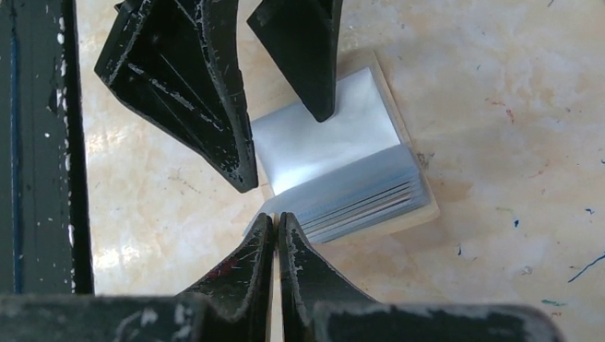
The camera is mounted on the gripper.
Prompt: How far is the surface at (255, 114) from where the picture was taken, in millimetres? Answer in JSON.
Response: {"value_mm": 289}

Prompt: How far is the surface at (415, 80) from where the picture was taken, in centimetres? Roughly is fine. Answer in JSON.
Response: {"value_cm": 26}

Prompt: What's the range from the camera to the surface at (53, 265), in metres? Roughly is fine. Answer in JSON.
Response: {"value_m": 0.33}

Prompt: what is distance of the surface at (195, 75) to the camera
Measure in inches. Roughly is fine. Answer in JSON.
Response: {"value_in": 6}

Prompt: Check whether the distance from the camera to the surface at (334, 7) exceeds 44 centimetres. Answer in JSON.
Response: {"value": false}

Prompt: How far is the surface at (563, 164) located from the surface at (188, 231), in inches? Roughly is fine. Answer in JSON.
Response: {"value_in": 10}

